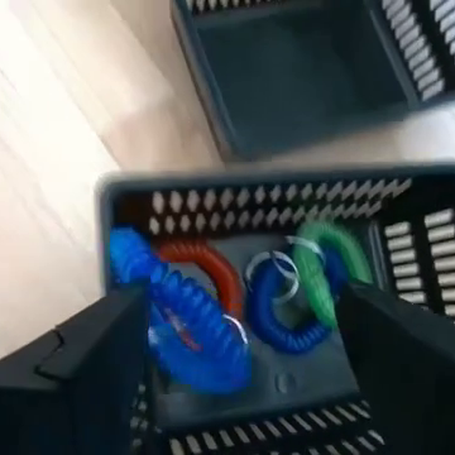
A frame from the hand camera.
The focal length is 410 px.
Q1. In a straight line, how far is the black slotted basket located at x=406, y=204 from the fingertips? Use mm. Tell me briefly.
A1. Looks like 123 mm.

